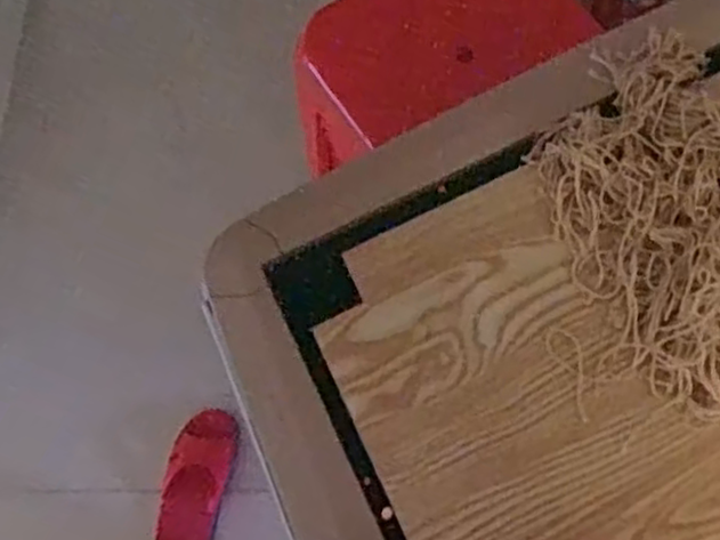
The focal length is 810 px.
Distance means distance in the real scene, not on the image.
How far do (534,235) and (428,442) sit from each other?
0.541 ft

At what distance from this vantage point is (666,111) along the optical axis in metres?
0.577

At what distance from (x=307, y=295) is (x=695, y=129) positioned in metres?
0.308

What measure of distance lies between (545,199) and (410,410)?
182 millimetres

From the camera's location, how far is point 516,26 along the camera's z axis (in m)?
0.871

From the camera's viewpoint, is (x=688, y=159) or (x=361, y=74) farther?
(x=361, y=74)

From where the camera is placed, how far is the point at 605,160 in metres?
0.573

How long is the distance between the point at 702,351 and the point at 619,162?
0.145 meters

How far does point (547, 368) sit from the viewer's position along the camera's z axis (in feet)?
1.861

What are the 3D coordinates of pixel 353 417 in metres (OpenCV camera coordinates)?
(-0.003, 0.101, 0.573)

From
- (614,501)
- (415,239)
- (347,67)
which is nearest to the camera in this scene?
(614,501)

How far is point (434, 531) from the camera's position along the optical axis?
1.805 feet

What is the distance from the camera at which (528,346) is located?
573 mm

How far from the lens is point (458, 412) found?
1.866 ft

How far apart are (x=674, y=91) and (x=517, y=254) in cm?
17.2

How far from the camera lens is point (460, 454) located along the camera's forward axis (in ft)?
1.846

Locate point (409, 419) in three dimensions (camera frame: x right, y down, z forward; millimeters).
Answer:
(35, 103, 570)

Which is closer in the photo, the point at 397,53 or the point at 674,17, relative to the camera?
the point at 674,17

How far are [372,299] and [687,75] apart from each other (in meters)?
0.292

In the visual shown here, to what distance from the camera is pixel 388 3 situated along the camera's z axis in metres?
0.837

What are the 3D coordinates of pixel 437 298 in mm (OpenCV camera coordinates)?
(56, 20, 587)

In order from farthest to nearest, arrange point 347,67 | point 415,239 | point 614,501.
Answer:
point 347,67 > point 415,239 > point 614,501
